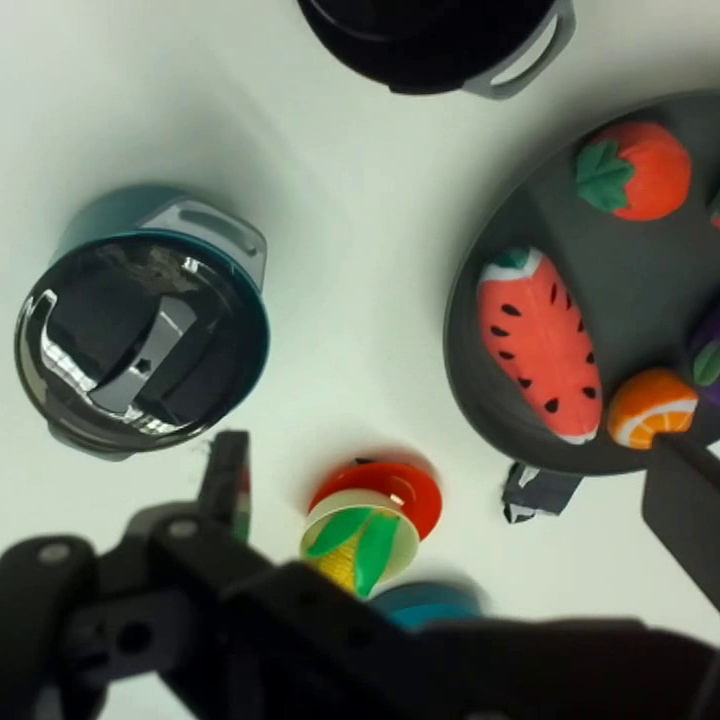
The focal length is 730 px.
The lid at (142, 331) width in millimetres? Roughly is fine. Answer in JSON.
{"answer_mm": 119}
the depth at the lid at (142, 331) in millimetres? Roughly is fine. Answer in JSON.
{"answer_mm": 345}
